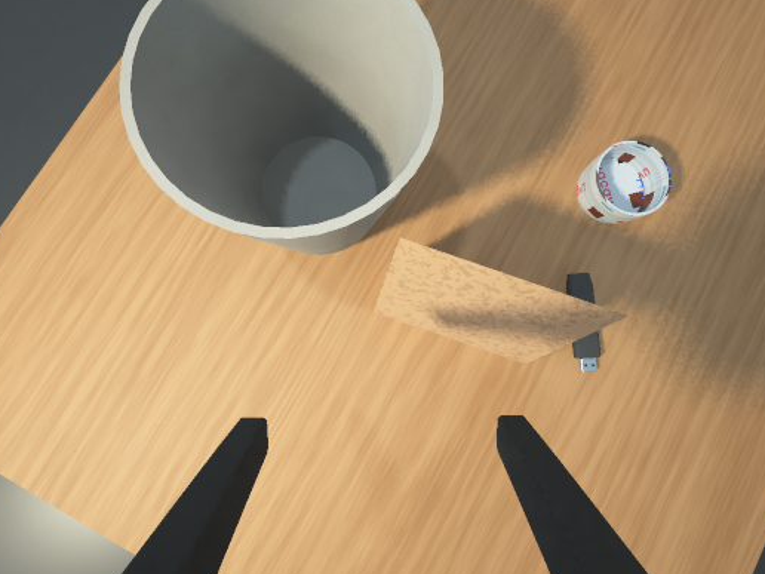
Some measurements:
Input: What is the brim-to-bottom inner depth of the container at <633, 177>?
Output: 0.7 inches.
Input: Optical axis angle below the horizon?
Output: 84°.
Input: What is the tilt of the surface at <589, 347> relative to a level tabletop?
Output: 0°.
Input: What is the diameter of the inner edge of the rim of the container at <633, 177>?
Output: 1.3 inches.
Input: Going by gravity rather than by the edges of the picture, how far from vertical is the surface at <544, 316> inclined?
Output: 15°.
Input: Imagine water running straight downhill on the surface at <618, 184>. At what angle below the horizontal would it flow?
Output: 0°.
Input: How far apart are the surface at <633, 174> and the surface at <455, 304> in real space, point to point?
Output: 5.0 inches.
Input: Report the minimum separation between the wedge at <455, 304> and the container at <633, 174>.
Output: 2.4 inches.
